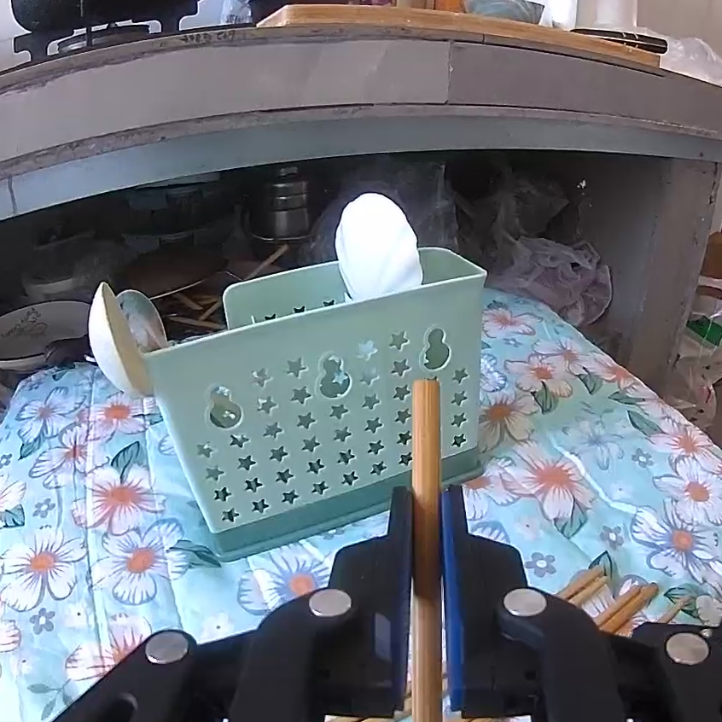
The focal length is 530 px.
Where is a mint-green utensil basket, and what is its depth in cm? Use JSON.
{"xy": [285, 410], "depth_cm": 26.1}
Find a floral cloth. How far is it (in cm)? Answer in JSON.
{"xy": [81, 556], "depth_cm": 25.7}
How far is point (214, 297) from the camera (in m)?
0.631
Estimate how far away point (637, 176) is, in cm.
67.0
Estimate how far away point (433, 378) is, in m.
0.295
